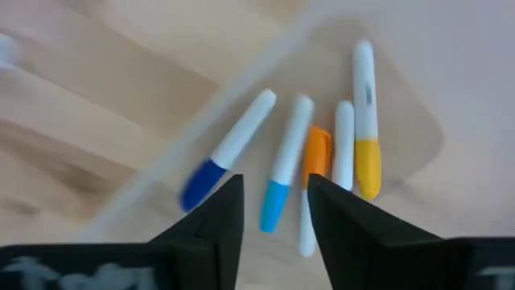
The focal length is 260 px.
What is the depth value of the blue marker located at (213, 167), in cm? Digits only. 15.3
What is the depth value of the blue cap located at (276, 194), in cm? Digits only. 15.8
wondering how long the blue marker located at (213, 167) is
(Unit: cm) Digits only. 9.0
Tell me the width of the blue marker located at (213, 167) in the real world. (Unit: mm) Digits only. 13
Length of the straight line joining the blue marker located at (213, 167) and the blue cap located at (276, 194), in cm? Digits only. 4.1
